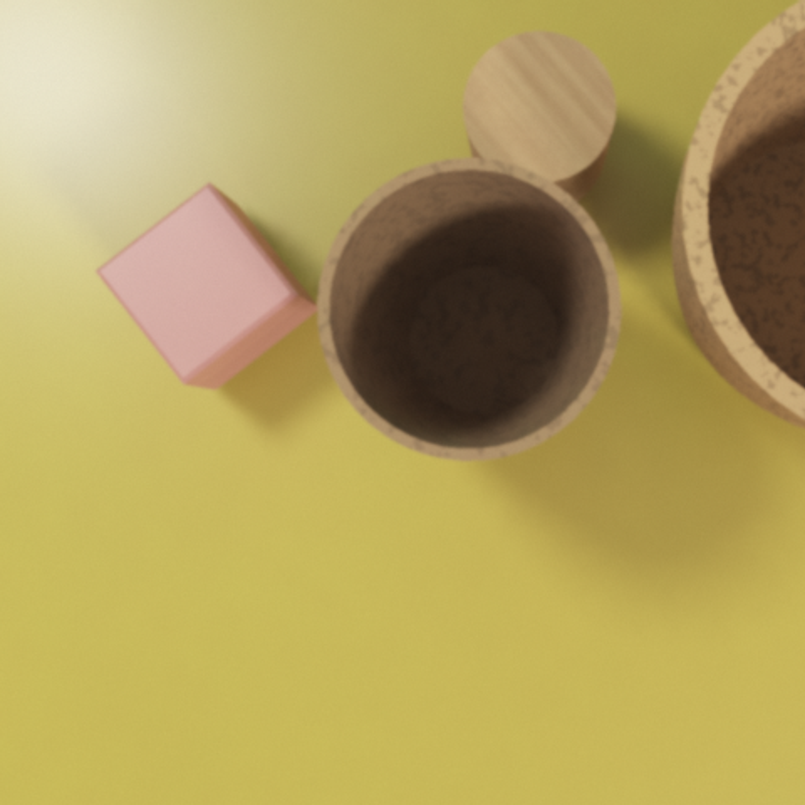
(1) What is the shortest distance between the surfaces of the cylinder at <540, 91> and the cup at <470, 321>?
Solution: ~7 mm
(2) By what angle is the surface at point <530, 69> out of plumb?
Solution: ~90°
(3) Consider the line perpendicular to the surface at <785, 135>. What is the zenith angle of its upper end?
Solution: ~82°
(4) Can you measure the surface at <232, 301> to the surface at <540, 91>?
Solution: ~78 mm
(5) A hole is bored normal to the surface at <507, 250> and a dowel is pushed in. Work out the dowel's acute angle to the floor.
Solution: ~10°
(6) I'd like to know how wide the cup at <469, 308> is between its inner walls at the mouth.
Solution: ~50 mm
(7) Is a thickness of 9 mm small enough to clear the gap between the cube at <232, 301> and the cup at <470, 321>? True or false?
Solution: true
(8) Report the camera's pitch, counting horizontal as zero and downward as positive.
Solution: ~84°
